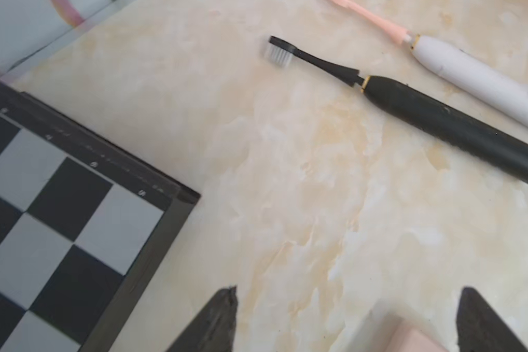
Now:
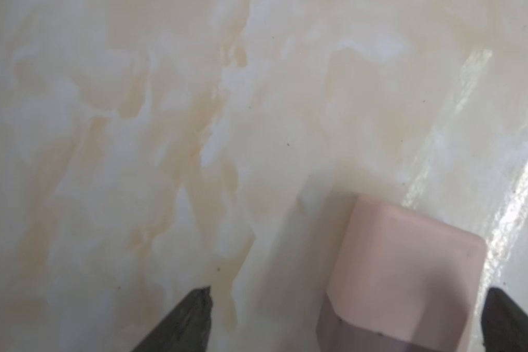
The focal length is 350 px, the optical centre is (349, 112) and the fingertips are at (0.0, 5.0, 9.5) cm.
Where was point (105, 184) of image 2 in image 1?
[284, 276]
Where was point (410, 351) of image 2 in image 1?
out of view
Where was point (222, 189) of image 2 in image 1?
[334, 294]
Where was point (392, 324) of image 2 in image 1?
out of view
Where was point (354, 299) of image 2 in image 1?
out of view
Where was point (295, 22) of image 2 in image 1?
[385, 213]
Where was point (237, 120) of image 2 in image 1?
[348, 259]
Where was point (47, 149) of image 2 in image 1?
[265, 252]
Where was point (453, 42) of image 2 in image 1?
[472, 242]
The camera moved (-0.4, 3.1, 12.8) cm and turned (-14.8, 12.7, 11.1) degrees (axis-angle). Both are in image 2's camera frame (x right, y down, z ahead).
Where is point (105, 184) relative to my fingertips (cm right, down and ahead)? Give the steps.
Match in image 1: (284, 276)
Lens distortion: small
Corrected for the turn = (284, 276) rotated by (14.8, -12.7, -11.1) degrees = (233, 198)
Shift in x = 233 - 105 = 128 px
Pixels from centre = 233 - 349 = -116 px
Depth = (focal length · move right - pixels from centre · move ahead) / shift = (350 · (-0.4) - (-116) · 12.8) / 128 = (-140 - (-1484.8)) / 128 = 1344.8 / 128 = 10.5 cm
Right of the camera ≈ -7.3 cm
Down from the camera ≈ 2.0 cm
From the fingertips = (right, down, depth) - fingertips = (-7.3, 2.0, 10.5) - (0.0, 5.0, 9.5) = (-7.3, -3.0, 1.0) cm
Is that point where the fingertips would close? no
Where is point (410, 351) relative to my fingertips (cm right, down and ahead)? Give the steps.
Match in image 1: out of view, so can't triangulate
Depth ≈ 9.8 cm
Right of the camera ≈ 1.7 cm
Down from the camera ≈ 6.2 cm
From the fingertips = (right, down, depth) - fingertips = (1.7, 6.2, 9.8) - (0.0, 5.0, 9.5) = (1.7, 1.2, 0.3) cm
Is that point where the fingertips would close? maybe
